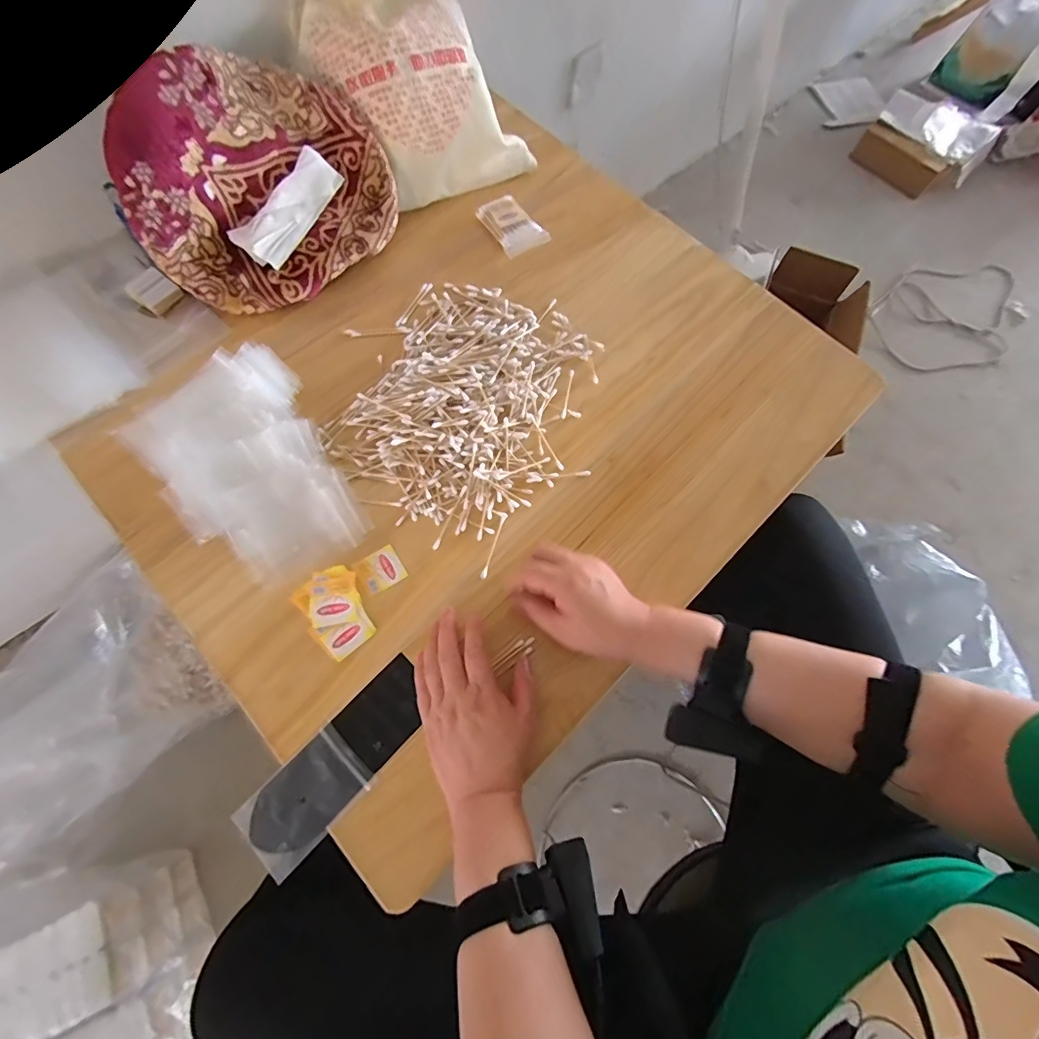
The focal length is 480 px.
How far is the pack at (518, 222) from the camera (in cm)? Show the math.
Edge pixels: (493, 200), (531, 249)
True span ≈ 8.3 cm
Span in pixels = √((531 − 493)² + (249 − 200)²) = 62 px
Distance = focal length × true span ÷ span in pixels = 480 × 8.3 ÷ 62 = 64.3 cm
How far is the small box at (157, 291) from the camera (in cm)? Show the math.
Edge pixels: (136, 276), (170, 310)
True span ≈ 5.7 cm
Span in pixels = √((170 − 136)² + (310 − 276)²) = 48 px
Distance = focal length × true span ÷ span in pixels = 480 × 5.7 ÷ 48 = 57.0 cm
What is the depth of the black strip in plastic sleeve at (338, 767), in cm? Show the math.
Edge pixels: (414, 685), (254, 851)
True span ≈ 20.1 cm
Span in pixels = √((414 − 254)² + (851 − 685)²) = 231 px
Distance = focal length × true span ÷ span in pixels = 480 × 20.1 ÷ 231 = 41.8 cm
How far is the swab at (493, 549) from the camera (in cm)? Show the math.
Edge pixels: (505, 513), (482, 579)
True span ≈ 7.2 cm
Span in pixels = √((505 − 482)² + (579 − 513)²) = 70 px
Distance = focal length × true span ÷ span in pixels = 480 × 7.2 ÷ 70 = 49.4 cm
